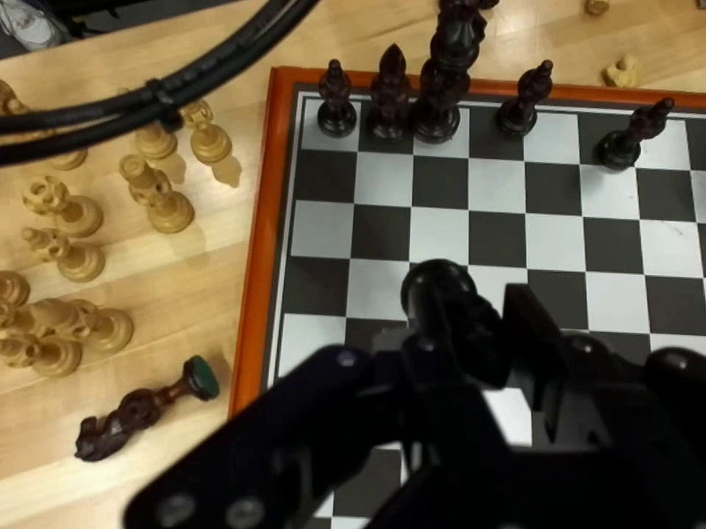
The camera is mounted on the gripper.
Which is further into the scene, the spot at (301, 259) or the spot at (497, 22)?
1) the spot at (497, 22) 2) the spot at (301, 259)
1) the spot at (497, 22)
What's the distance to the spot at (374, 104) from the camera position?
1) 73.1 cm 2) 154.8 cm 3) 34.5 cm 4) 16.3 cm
3) 34.5 cm
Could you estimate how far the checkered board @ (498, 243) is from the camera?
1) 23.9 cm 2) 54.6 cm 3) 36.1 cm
3) 36.1 cm
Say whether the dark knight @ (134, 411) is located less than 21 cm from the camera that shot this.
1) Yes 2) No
2) No
